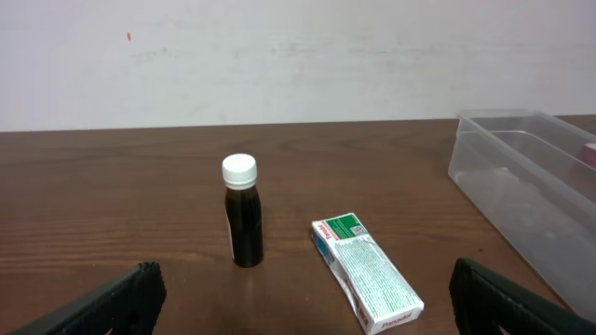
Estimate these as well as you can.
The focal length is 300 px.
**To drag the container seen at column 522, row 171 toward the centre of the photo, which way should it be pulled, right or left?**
Left

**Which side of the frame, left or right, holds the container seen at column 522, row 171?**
Right

